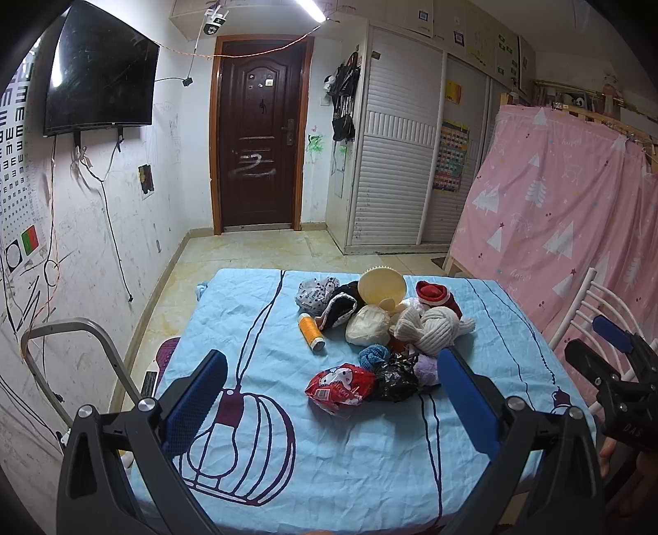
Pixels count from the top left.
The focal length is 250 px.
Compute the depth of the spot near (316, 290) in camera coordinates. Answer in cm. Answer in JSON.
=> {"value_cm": 36.2}
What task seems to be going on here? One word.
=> Sorting
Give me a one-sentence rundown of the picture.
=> Dark grippers with blue pads reach toward a pile of mixed items on a light blue cloth, in a room with a wall-mounted TV, a dark door and a pink curtain.
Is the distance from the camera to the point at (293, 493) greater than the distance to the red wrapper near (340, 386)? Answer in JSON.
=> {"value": false}
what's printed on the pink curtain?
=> It has white tree shapes scattered over it.
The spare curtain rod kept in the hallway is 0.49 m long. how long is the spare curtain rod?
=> 0.49 m
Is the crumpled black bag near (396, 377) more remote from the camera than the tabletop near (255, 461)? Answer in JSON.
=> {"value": true}
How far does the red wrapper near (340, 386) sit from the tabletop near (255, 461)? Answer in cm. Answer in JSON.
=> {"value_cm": 10.7}
